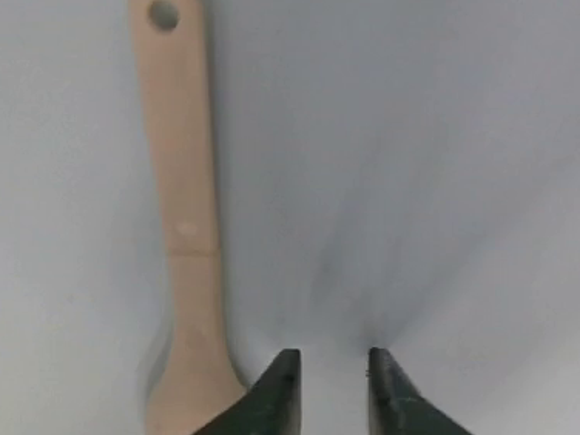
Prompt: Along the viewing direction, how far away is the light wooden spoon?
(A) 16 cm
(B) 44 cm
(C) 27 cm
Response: A

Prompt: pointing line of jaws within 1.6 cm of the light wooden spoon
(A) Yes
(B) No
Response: B

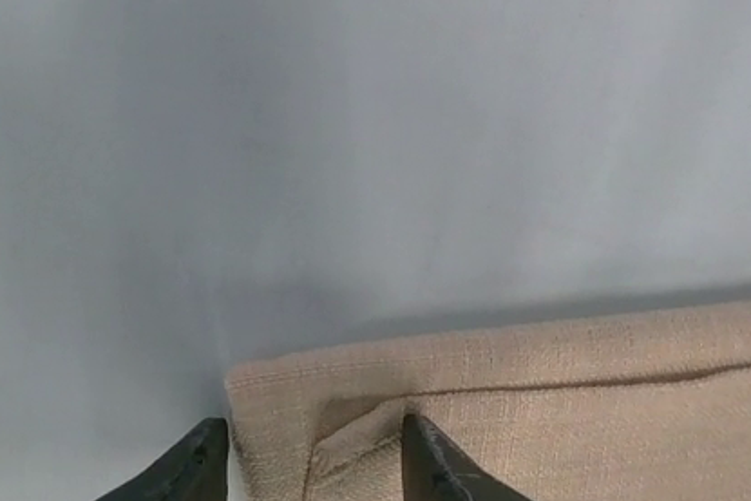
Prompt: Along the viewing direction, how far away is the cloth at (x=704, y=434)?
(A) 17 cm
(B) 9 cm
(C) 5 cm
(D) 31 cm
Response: A

